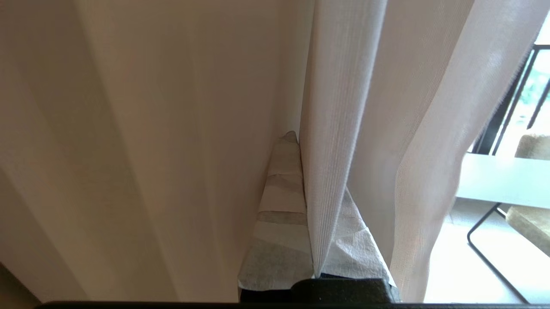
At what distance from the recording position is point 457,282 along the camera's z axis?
4.159 feet

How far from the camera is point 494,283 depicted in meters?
1.261

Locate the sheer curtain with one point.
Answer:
(339, 129)

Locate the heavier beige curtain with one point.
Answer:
(142, 141)
